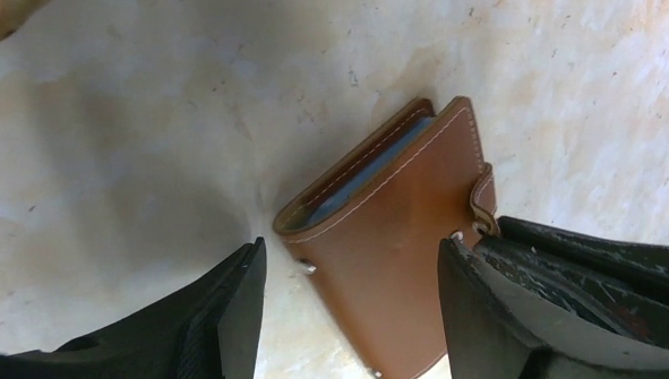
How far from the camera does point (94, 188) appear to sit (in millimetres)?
119

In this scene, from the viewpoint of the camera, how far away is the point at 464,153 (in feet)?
0.56

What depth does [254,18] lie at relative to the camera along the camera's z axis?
0.12 metres

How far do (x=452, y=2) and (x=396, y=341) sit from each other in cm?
12.8

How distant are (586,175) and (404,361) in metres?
0.15

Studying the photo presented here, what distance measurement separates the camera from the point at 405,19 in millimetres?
154

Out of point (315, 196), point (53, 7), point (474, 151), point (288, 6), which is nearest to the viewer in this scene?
point (53, 7)

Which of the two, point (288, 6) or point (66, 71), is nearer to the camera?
point (66, 71)

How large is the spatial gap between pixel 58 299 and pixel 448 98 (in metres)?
0.14

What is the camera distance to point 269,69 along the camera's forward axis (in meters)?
0.13

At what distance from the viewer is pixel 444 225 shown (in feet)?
0.59

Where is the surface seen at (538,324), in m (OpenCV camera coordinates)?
(0.035, 0.023, 0.082)

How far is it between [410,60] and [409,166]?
36mm

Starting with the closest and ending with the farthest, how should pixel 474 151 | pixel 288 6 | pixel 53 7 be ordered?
pixel 53 7 < pixel 288 6 < pixel 474 151

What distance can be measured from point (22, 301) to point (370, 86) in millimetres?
111

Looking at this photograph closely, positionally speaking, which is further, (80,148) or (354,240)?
(354,240)

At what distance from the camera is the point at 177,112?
0.12 m

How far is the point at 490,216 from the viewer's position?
17.6 cm

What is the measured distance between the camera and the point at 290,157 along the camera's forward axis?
14.8 cm

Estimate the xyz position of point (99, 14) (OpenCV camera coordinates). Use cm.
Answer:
(-5.0, -3.7, 10.5)

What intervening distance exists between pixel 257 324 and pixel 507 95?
136 mm

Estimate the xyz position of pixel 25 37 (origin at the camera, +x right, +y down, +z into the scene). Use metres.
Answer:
(-0.062, -0.031, 0.099)

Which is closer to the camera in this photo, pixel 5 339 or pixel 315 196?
pixel 5 339
